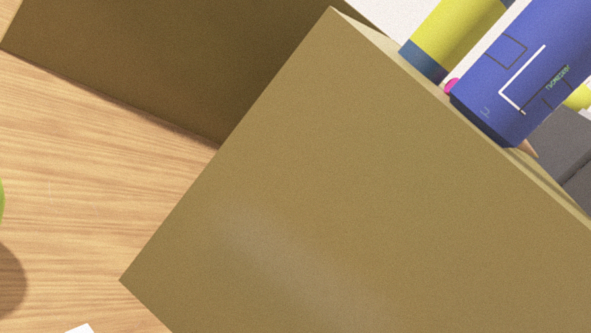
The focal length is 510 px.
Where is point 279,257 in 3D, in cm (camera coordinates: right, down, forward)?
(-1.1, 6.0, 33.7)

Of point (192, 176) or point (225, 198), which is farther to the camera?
point (192, 176)

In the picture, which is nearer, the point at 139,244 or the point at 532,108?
the point at 532,108

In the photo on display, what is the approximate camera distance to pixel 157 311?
0.372 metres

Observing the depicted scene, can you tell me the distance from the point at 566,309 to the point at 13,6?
2.106 ft

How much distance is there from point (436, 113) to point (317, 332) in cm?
16.3

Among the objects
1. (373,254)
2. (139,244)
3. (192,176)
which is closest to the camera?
(373,254)

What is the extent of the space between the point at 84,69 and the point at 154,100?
0.280ft

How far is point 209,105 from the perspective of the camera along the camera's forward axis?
0.639m

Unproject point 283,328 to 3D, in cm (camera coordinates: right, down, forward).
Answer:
(-0.8, 11.0, 34.6)

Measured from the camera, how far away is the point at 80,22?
523mm

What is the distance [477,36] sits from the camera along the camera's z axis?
1.367 ft

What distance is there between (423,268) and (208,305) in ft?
0.500

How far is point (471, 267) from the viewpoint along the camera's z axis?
0.303 meters

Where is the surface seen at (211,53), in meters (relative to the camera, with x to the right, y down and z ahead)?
(-0.099, -0.132, 0.596)

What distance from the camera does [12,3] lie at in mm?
607

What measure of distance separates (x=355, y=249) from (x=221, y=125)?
0.383m

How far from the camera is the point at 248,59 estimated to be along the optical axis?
0.618 metres

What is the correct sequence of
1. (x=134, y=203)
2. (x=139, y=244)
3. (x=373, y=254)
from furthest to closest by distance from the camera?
(x=134, y=203)
(x=139, y=244)
(x=373, y=254)

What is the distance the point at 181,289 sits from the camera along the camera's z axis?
0.363 m

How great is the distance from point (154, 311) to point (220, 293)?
0.190ft

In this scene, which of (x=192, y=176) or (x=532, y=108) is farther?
(x=192, y=176)

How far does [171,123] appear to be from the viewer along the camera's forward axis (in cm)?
63.9
